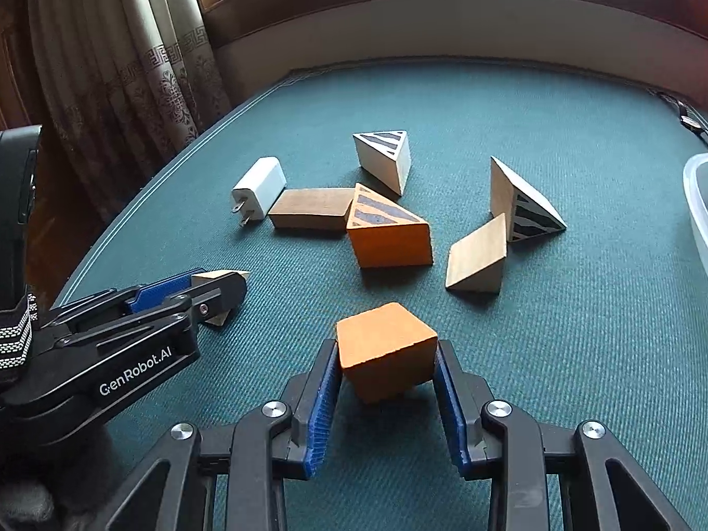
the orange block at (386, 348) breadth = 32 mm
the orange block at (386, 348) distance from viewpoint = 102 mm
